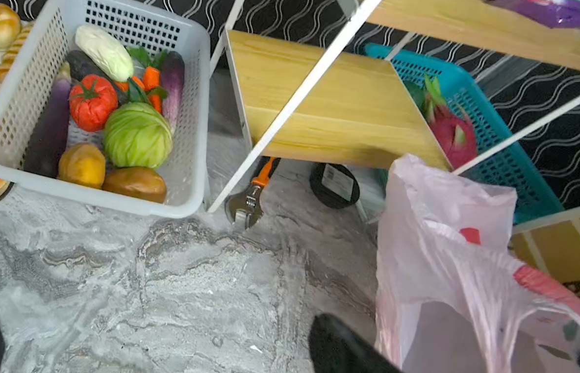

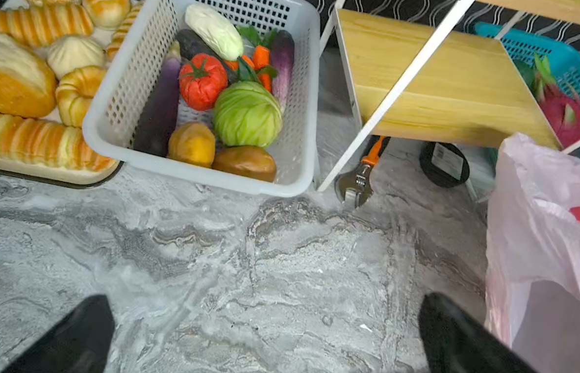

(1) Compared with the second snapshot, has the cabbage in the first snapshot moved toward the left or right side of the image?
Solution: left
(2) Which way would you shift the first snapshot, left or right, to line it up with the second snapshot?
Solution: right
